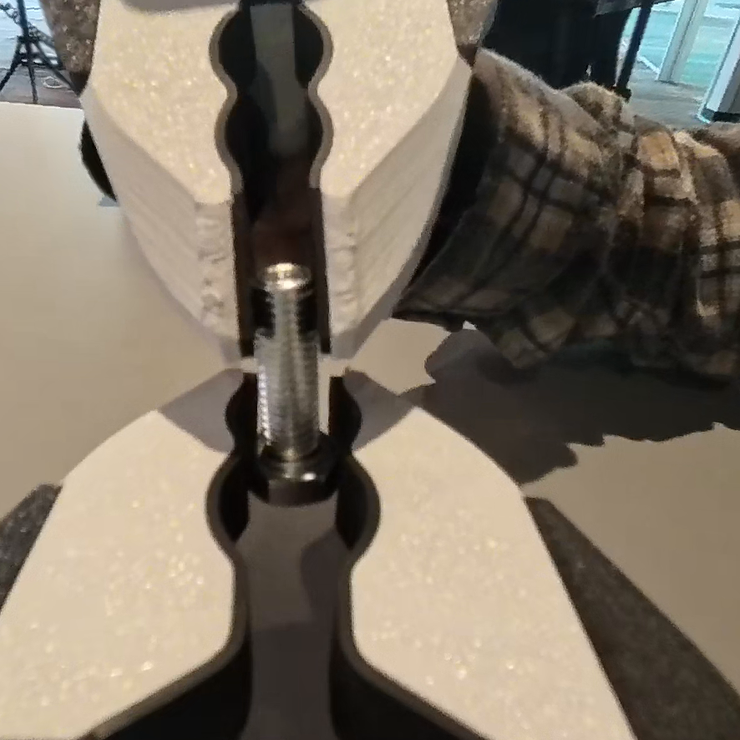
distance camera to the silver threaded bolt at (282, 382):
10.3 centimetres
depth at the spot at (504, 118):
23.9 centimetres
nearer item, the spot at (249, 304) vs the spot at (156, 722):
The spot at (156, 722)
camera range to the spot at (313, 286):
10.0 centimetres
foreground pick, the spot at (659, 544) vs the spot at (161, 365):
The spot at (659, 544)
